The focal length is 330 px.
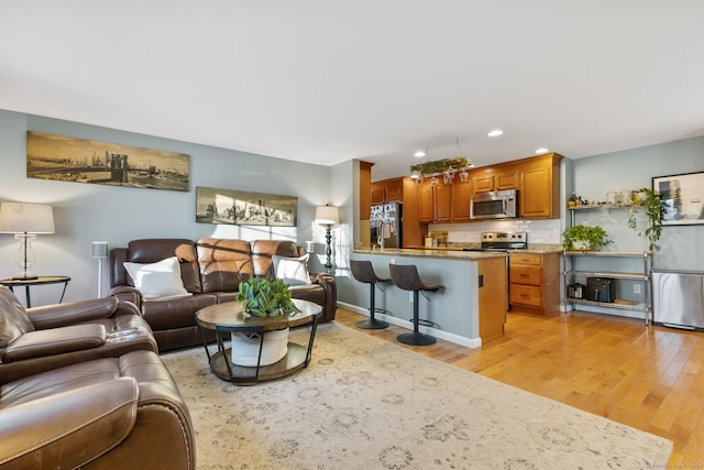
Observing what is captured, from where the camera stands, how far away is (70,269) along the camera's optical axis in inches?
138

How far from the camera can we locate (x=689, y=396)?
88.9 inches

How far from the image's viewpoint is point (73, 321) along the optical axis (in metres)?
2.15

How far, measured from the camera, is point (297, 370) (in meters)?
2.61

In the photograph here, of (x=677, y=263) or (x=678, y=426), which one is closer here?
(x=678, y=426)

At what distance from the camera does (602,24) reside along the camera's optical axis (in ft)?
6.30

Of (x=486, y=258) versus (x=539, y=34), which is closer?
(x=539, y=34)

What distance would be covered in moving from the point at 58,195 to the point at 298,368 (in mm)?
3185

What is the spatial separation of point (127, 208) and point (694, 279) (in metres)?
6.74

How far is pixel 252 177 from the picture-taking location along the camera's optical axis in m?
4.77

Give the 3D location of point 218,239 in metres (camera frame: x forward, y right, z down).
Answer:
(4.31, -1.77, 0.06)

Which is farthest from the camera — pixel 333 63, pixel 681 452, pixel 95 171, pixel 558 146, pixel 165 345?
pixel 558 146

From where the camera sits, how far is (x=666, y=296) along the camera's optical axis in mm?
4023

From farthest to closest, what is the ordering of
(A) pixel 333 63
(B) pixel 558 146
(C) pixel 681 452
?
(B) pixel 558 146 > (A) pixel 333 63 > (C) pixel 681 452

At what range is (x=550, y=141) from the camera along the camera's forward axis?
4.18 m

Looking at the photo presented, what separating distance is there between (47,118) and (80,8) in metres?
2.31

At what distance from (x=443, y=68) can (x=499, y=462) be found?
2.48m

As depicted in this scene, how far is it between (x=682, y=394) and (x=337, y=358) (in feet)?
8.38

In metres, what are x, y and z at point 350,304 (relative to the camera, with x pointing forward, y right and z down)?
(4.95, -0.03, 1.06)

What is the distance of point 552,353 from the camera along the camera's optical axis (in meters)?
3.12

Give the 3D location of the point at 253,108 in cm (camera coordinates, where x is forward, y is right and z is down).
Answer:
(314, -95, -122)

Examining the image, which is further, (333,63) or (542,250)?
(542,250)

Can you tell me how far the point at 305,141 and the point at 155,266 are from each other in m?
2.24
